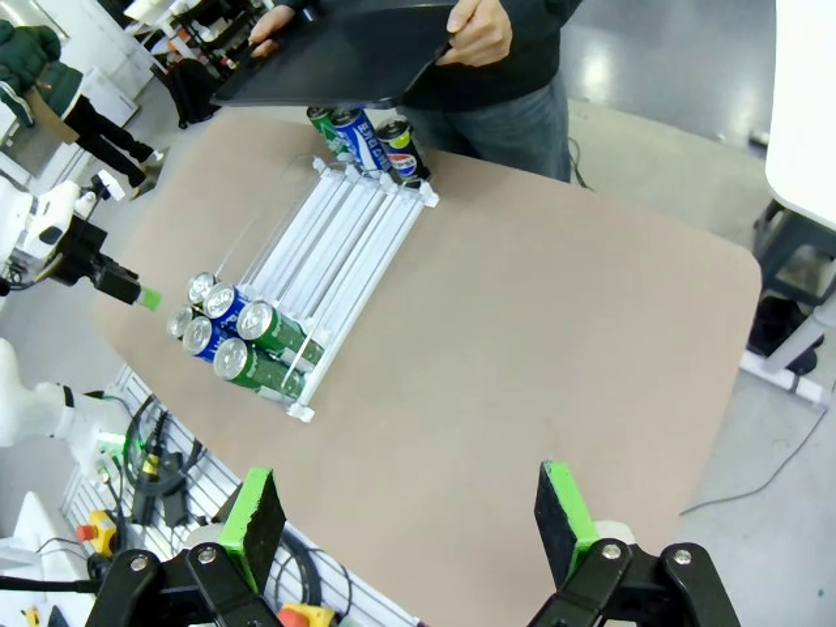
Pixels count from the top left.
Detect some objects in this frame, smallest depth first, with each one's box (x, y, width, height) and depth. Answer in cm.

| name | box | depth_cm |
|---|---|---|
| green soda can | [213, 338, 91, 62] | 52.7 |
| green soda can | [236, 300, 88, 72] | 53.9 |
| blue soda can | [182, 316, 49, 47] | 56.5 |
| blue soda can | [202, 282, 46, 52] | 57.2 |
| black soda can | [376, 116, 55, 67] | 62.5 |
| blue soda can | [332, 108, 60, 70] | 65.1 |
| green soda can | [307, 107, 47, 56] | 67.6 |
| white can rack | [236, 158, 203, 264] | 71.3 |
| white table | [0, 492, 94, 135] | 89.0 |
| black stool | [754, 200, 82, 107] | 103.0 |
| black backpack | [155, 59, 64, 70] | 251.5 |

